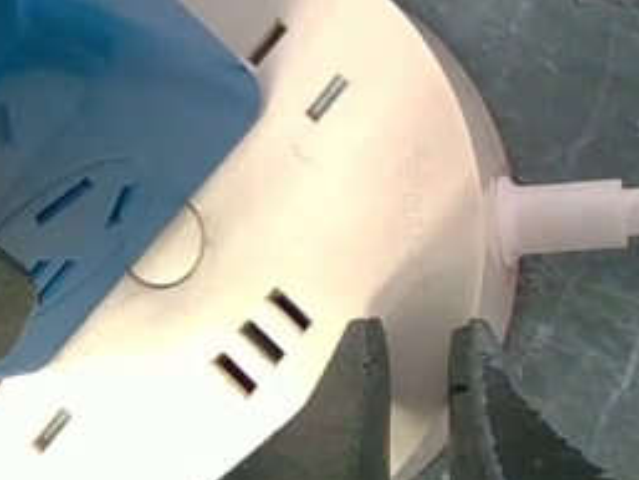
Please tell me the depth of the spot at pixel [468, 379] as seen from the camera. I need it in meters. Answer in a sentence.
From where the picture was taken, the spot at pixel [468, 379] is about 0.119 m away.
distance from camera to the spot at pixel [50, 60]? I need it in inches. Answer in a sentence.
Seen from the camera, the spot at pixel [50, 60] lies at a depth of 4.4 in.
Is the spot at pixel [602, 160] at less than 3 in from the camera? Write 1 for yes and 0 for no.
0
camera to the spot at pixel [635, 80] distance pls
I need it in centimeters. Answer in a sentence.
The spot at pixel [635, 80] appears at a camera distance of 17.0 cm.
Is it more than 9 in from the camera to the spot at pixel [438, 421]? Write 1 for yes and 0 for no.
0
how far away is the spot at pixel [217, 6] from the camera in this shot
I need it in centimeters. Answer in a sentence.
The spot at pixel [217, 6] has a depth from the camera of 16.2 cm.
